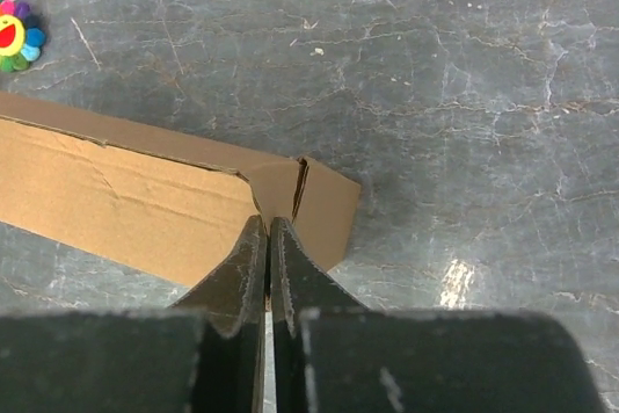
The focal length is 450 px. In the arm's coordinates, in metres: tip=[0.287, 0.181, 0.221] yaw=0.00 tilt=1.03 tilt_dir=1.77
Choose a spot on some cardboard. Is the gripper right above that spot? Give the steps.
Cardboard: pixel (155, 200)
Going straight down, the gripper lands at: (355, 225)
Error right in the picture ≈ -0.058 m
Error up in the picture ≈ 0.011 m
Picture right, in the arm's axes = (cos(yaw), sin(yaw)) = (cos(0.00), sin(0.00)) = (1.000, 0.000)
Picture up, in the arm's axes = (-sin(yaw), cos(yaw)) = (0.000, 1.000)
Move = error right × picture right + error up × picture up = -0.058 × (1.000, 0.000) + 0.011 × (0.000, 1.000) = (-0.058, 0.011) m
Target = tip + move = (0.287, 0.181) + (-0.058, 0.011) = (0.229, 0.192) m
Distance to move = √((-0.058)² + 0.011²) = 0.059 m
Lined up (within 0.02 m)? 0.059 ≥ 0.02, so no
